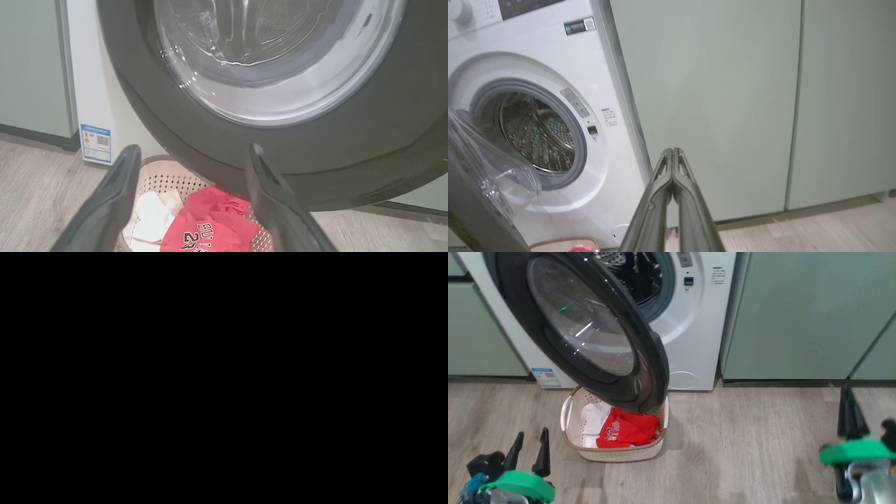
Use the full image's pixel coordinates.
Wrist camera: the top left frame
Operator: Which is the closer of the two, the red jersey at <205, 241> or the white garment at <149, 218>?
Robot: The red jersey
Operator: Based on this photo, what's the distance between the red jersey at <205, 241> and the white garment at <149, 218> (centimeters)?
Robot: 18.1 centimeters
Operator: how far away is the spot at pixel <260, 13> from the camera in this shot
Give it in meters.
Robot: 0.466 meters
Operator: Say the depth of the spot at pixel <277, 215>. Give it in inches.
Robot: 2.9 inches
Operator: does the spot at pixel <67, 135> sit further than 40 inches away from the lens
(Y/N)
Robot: N
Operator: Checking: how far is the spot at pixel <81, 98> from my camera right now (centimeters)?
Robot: 52.9 centimeters
